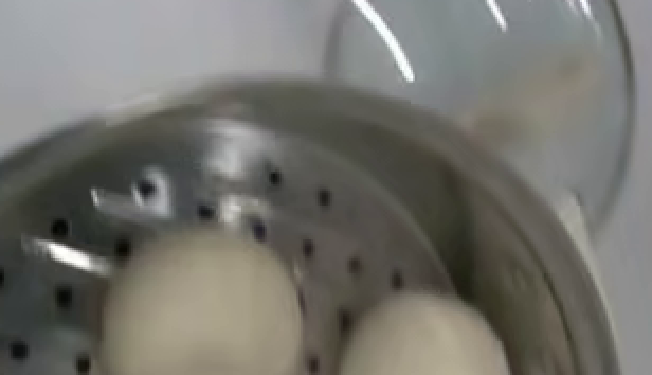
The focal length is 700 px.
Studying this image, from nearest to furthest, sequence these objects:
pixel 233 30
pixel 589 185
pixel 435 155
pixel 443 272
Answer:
1. pixel 435 155
2. pixel 443 272
3. pixel 233 30
4. pixel 589 185

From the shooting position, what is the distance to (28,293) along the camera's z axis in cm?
23.0

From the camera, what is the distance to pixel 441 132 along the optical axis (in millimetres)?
237

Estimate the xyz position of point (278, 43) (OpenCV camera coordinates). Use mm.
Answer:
(-32, -90, 457)

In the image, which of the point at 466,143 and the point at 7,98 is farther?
the point at 7,98

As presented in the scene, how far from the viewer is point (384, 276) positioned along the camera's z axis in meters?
0.314

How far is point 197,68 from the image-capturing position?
1.403 ft

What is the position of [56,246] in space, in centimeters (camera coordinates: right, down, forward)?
(-9.6, 2.0, 23.6)

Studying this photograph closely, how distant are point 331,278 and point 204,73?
0.186m

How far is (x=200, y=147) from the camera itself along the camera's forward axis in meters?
0.265

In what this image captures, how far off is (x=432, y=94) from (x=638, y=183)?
223 mm

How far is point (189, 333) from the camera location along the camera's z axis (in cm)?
22.3

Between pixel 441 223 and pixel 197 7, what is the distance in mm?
213

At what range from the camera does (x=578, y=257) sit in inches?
10.47

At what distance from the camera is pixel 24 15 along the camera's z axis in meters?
0.374

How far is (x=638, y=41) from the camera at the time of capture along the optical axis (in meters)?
0.626

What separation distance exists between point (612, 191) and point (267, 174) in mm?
419

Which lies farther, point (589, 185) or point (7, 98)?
point (589, 185)

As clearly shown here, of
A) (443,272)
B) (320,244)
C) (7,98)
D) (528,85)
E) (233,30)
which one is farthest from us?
(528,85)

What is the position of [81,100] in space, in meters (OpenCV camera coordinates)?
(-0.139, -0.050, 0.388)

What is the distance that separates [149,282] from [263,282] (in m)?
0.040

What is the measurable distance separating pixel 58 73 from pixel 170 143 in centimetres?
16.2
